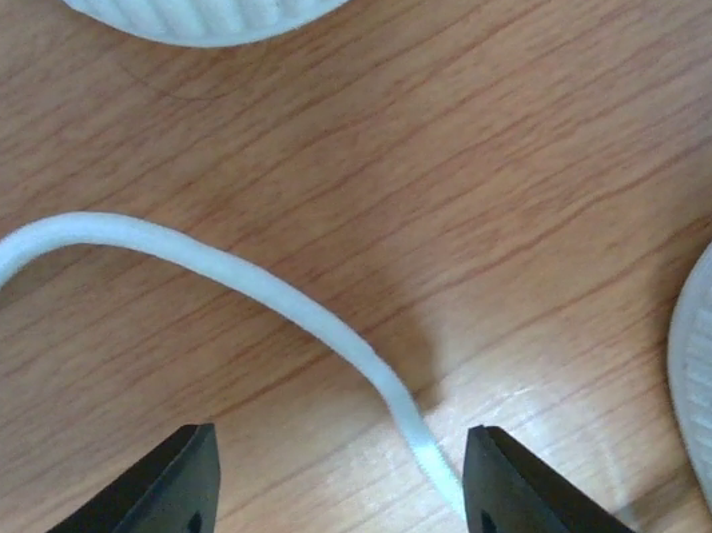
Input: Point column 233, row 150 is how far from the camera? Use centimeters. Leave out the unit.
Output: 9.3
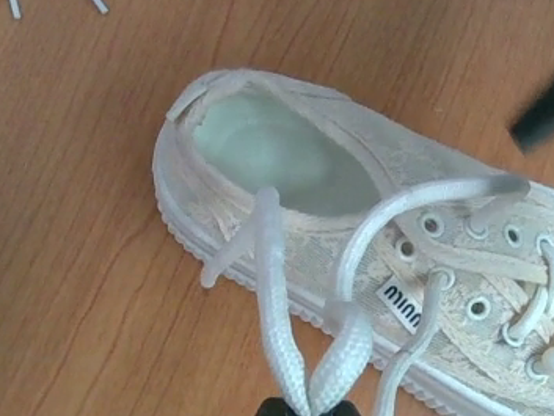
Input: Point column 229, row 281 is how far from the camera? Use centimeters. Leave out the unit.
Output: 26.2
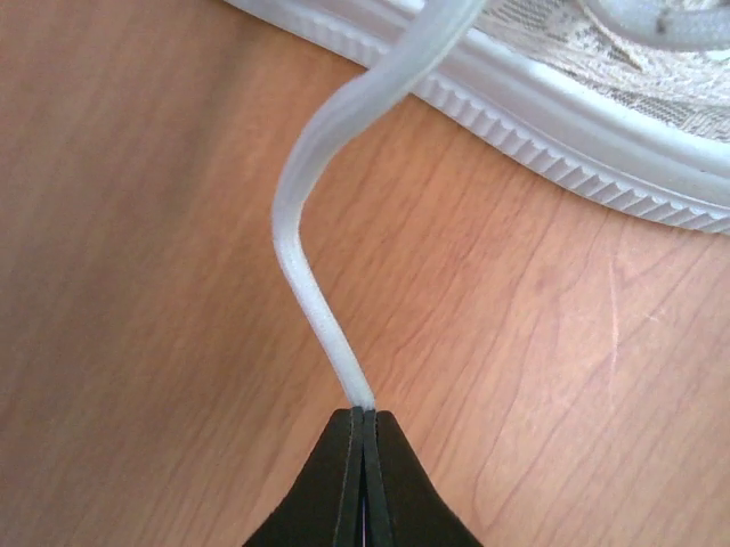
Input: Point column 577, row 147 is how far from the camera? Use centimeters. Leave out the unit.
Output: 12.7
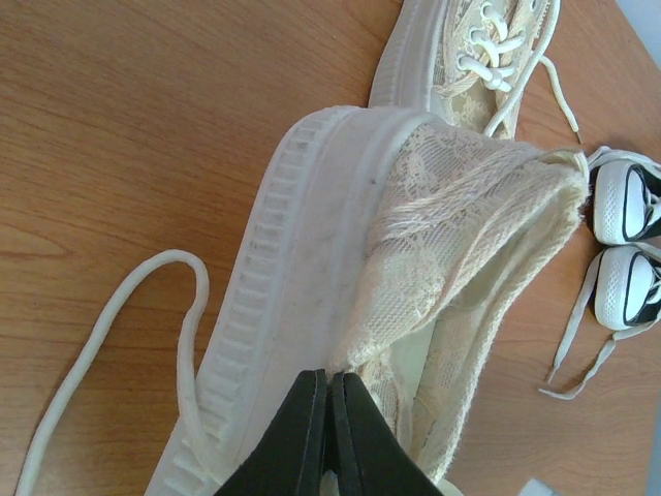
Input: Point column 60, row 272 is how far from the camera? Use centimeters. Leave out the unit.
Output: 15.7
